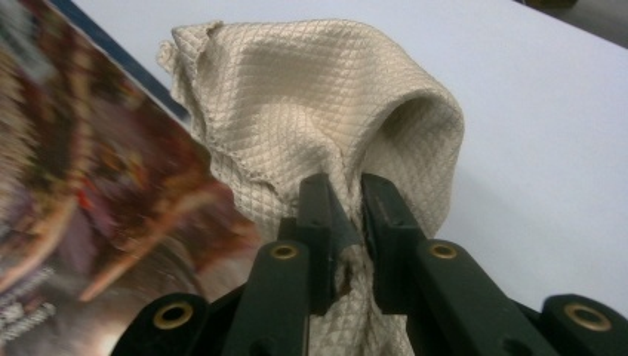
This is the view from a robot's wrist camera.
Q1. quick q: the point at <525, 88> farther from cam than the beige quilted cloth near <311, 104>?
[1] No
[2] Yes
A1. 2

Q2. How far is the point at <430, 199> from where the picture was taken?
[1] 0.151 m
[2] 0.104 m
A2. 2

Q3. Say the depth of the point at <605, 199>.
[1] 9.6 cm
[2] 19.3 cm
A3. 2

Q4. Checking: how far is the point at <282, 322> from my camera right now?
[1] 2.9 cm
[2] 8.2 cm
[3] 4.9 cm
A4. 3

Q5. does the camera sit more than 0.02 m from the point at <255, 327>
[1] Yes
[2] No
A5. 1

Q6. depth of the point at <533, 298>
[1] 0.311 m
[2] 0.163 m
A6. 2

